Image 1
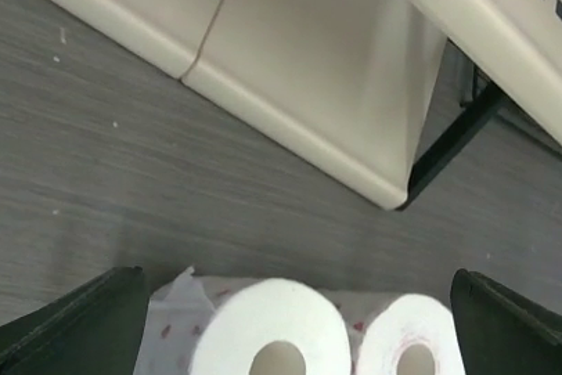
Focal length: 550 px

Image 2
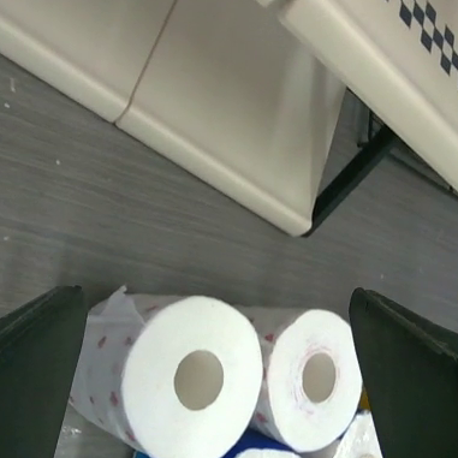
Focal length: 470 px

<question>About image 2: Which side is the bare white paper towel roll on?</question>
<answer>right</answer>
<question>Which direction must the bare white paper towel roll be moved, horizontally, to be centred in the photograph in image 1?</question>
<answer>left</answer>
